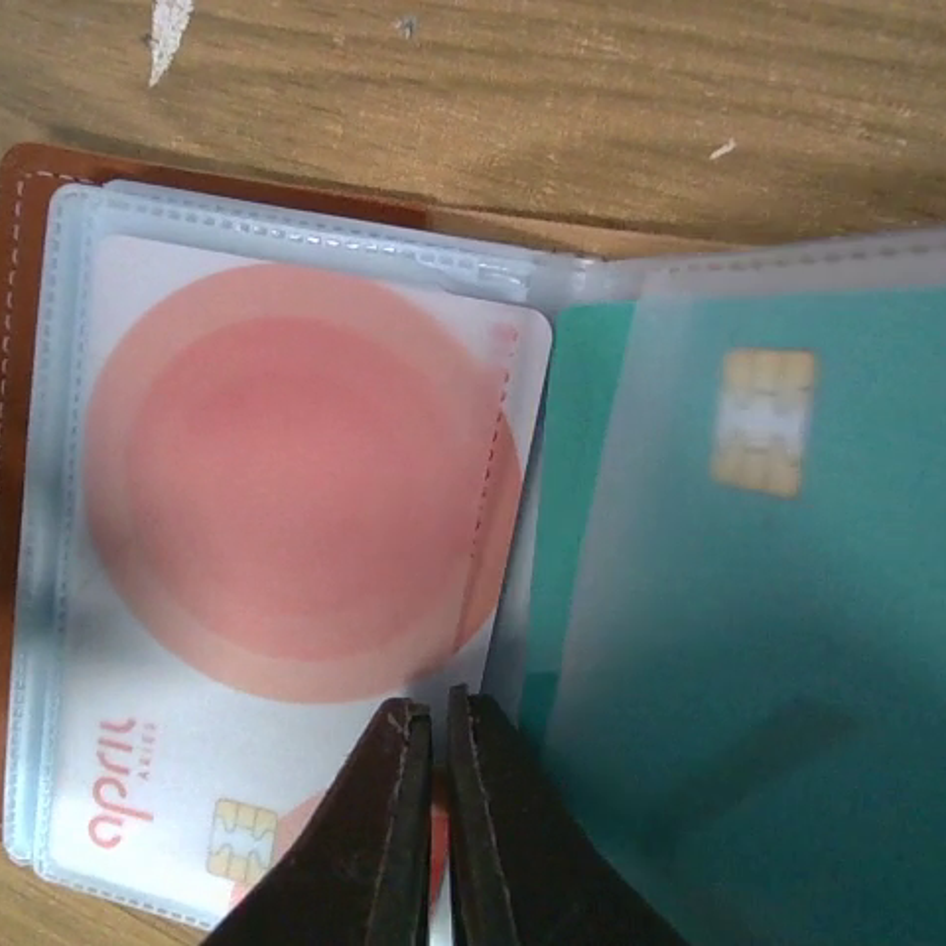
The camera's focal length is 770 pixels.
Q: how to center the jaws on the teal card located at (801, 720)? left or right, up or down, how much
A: 3.3 cm right and 2.1 cm up
